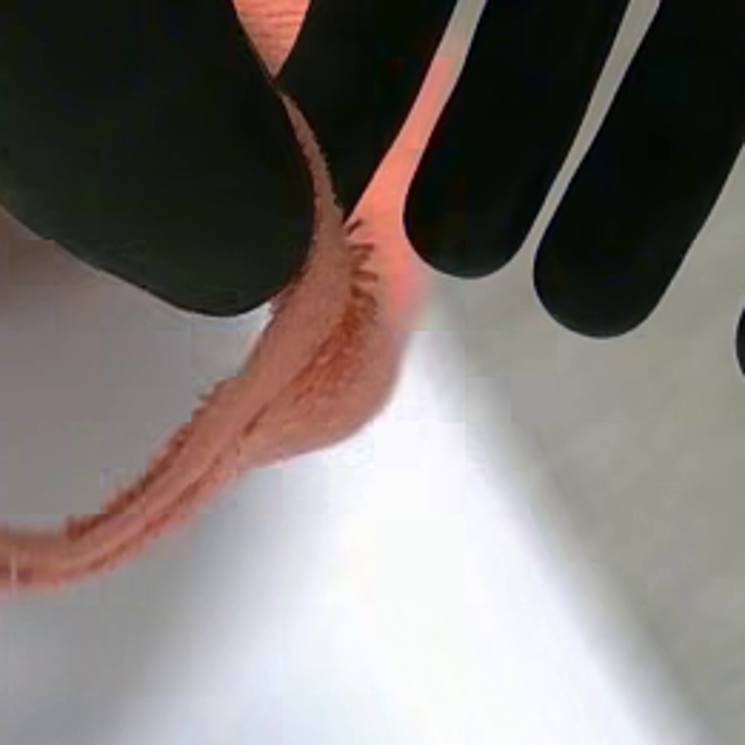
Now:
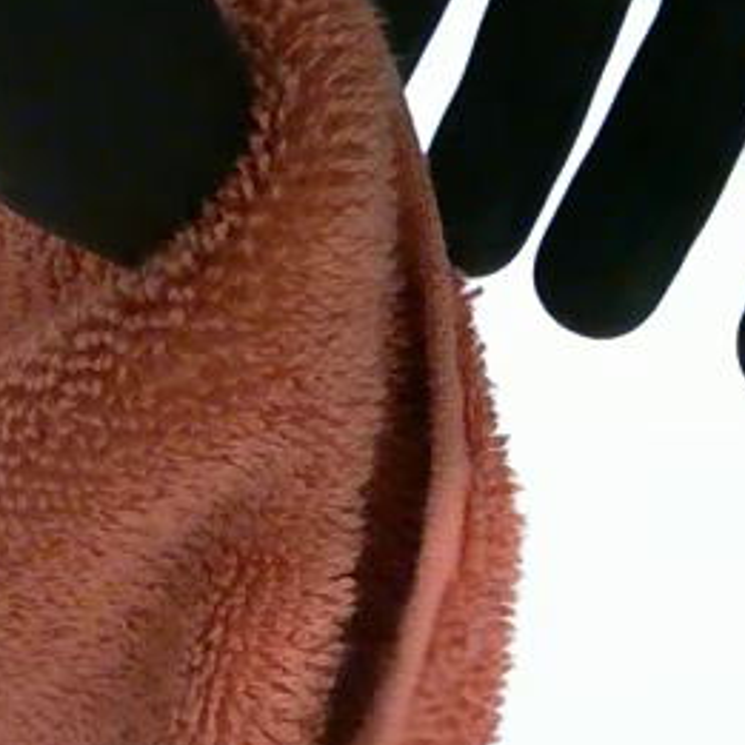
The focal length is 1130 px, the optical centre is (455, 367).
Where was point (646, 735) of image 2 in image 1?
[242, 740]
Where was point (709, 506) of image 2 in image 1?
[330, 517]
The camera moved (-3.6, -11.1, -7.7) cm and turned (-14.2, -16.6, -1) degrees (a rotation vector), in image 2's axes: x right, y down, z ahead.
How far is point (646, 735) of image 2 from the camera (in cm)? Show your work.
Same point in image 1: (242, 740)
Lens distortion: small
With the camera's turn undone = (242, 740) rotated by (14.2, 16.6, 1) degrees = (572, 442)
Parallax in y = 442 - 735 = -293 px
Pixels from centre = 442 - 367 = 75 px
Depth = (focal length · move down - pixels from centre · move ahead) / parallax = (1130 · (-11.1) - 75 · (-7.7)) / (-293) = (-12543 - (-577.5)) / (-293) = -11965.5 / (-293) = 40.8 cm
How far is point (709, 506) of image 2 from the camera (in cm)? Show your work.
Same point in image 1: (330, 517)
Lens distortion: small
With the camera's turn undone = (330, 517) rotated by (14.2, 16.6, 1) degrees = (662, 234)
Parallax in y = 234 - 506 = -272 px
Pixels from centre = 234 - 367 = -133 px
Depth = (focal length · move down - pixels from centre · move ahead) / parallax = (1130 · (-11.1) - (-133) · (-7.7)) / (-272) = (-12543 - 1024.1) / (-272) = -13567.1 / (-272) = 49.9 cm
